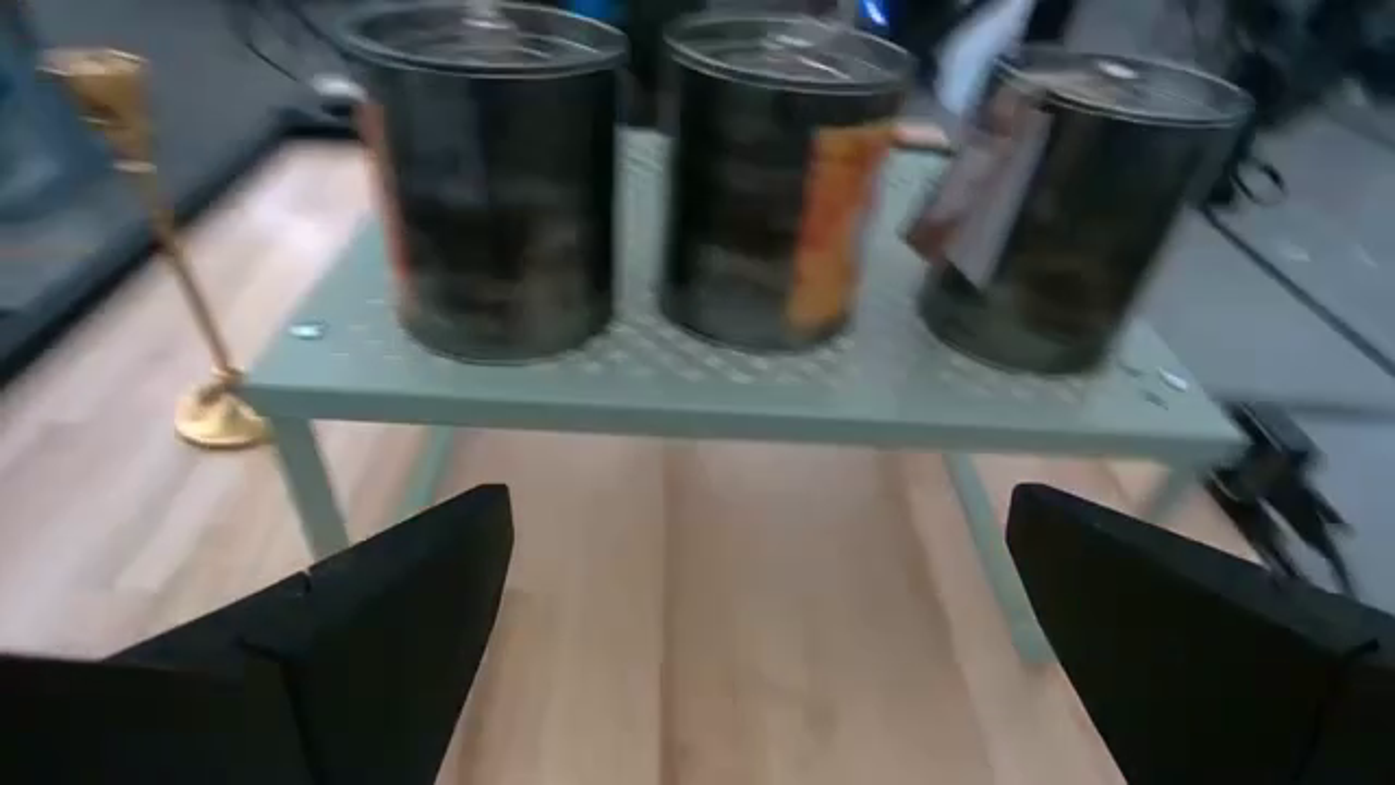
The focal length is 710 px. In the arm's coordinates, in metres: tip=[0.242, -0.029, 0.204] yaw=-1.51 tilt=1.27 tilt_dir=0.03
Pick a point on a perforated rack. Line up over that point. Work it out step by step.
Perforated rack: at (720, 393)
Where the gripper would land: below the image
Gap right in the image ≈ 0.001 m
Gap up in the image ≈ 0.108 m
Image right, in the arm's axes = (cos(yaw), sin(yaw)) = (cos(-1.51), sin(-1.51)) = (0.061, -0.998)
Image up, in the arm's axes = (-sin(yaw), cos(yaw)) = (0.998, 0.061)
Move = gap right × image right + gap up × image up = 0.001 × (0.061, -0.998) + 0.108 × (0.998, 0.061) = (0.108, 0.006) m
Goal = tip + move = (0.242, -0.029) + (0.108, 0.006) = (0.350, -0.023) m
Length of the move = √(0.108² + 0.006²) = 0.108 m
Lined up to begin with (within 0.02 m)? 0.108 ≥ 0.02, so no
